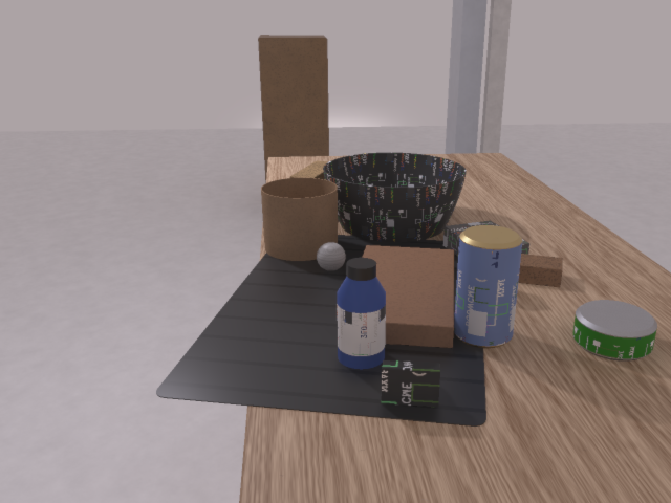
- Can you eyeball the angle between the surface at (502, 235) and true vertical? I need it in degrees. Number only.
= 90
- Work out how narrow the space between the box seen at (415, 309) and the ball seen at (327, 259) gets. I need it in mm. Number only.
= 25
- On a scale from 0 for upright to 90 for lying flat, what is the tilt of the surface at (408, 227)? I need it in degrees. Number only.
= 20
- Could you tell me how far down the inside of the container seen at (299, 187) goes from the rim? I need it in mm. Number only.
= 86
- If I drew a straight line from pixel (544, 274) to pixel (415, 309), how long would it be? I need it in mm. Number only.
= 222
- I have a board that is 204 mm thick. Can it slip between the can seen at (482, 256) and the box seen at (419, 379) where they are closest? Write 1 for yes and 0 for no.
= 0
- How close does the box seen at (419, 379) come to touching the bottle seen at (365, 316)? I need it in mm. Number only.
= 50
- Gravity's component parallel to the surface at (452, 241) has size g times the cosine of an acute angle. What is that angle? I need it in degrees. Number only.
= 0
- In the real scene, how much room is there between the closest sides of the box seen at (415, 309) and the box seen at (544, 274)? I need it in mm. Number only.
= 82
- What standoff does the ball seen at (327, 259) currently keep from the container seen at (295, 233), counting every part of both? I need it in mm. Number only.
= 25
